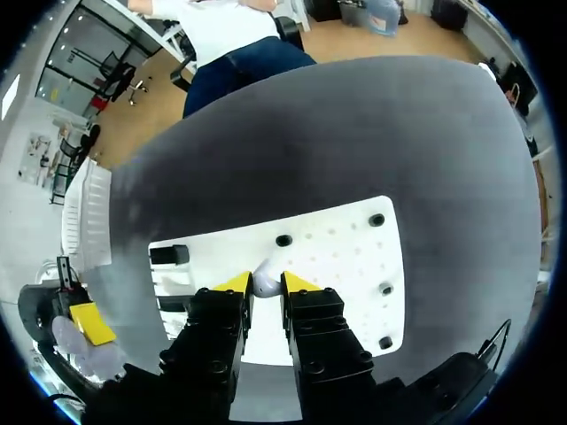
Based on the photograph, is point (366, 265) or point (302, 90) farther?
point (302, 90)

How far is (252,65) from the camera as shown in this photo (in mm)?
527

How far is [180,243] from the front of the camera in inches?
8.03

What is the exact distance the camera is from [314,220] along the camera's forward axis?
0.525 ft

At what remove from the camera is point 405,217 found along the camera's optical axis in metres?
0.140

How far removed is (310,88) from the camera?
0.186 metres

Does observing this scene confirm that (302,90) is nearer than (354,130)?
No

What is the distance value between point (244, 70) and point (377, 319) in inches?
29.76

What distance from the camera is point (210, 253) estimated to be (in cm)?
18.8

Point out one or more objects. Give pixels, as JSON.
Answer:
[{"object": "earbud", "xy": [265, 281]}]

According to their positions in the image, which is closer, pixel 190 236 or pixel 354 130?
pixel 354 130

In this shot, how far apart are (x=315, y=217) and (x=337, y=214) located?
19mm

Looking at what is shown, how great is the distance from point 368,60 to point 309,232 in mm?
234

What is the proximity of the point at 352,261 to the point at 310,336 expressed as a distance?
0.099 metres

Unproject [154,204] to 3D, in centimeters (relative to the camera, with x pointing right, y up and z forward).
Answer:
(-17.6, 0.4, 24.0)

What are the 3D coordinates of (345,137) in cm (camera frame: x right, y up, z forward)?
(7.1, 6.8, 16.7)

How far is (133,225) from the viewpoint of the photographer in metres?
0.255

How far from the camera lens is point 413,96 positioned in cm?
14.4
